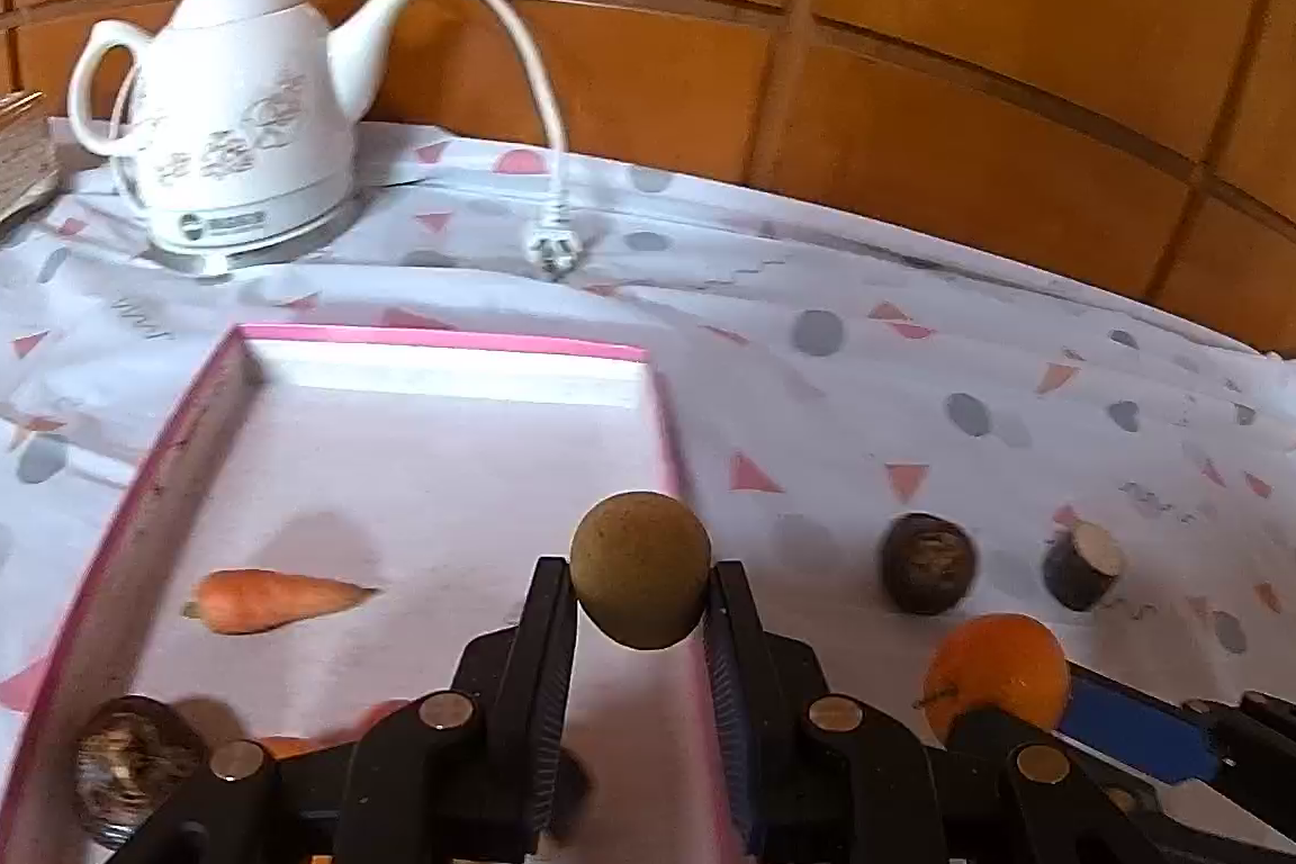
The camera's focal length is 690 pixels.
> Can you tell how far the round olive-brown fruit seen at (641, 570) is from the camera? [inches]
Estimated at 4.3 inches.
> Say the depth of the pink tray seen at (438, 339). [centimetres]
Depth: 28.1 centimetres.
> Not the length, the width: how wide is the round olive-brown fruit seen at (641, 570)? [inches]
Something like 0.9 inches.
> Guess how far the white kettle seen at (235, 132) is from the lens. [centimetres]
31.0 centimetres.
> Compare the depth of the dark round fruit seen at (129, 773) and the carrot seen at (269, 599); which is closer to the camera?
It looks like the dark round fruit is nearer.
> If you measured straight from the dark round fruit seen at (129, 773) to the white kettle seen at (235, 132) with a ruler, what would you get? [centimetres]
Just about 31.7 centimetres.
